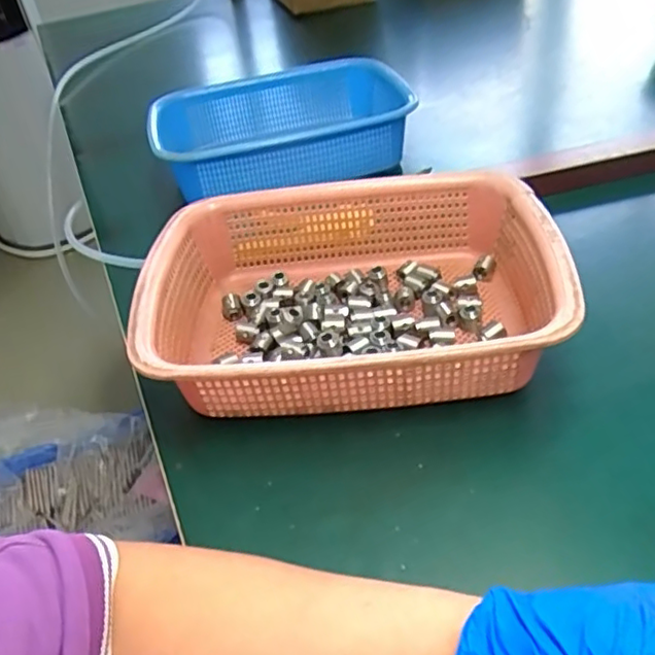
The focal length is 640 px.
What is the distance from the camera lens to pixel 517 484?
1.296ft

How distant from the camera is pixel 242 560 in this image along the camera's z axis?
0.310 meters

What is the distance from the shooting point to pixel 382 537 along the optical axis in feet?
1.230

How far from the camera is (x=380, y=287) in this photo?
536 millimetres

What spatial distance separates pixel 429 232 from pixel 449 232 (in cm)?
1.7

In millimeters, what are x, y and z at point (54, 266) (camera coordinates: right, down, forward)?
(-1016, -228, 2389)

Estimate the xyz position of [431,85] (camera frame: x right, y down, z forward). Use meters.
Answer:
(0.201, -0.470, 1.251)

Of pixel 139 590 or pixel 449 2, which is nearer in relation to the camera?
pixel 139 590

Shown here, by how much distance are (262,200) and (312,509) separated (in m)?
0.274

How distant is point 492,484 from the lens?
0.396 meters

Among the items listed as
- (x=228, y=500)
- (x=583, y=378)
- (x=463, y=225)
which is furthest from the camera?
(x=463, y=225)

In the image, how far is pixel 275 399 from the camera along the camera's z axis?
0.426m

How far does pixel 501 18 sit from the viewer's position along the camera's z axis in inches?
49.17

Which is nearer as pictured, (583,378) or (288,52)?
(583,378)

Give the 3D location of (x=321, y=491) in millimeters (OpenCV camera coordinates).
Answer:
(-4, 103, 405)

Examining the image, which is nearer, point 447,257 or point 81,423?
point 447,257

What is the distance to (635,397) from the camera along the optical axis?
431 millimetres

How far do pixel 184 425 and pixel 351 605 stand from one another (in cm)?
20.6

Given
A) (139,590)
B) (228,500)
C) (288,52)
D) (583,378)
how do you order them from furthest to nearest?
1. (288,52)
2. (583,378)
3. (228,500)
4. (139,590)

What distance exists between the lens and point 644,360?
45.2 cm

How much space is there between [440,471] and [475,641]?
0.566 feet

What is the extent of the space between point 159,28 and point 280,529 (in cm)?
127.5

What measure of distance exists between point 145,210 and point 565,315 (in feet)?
2.333
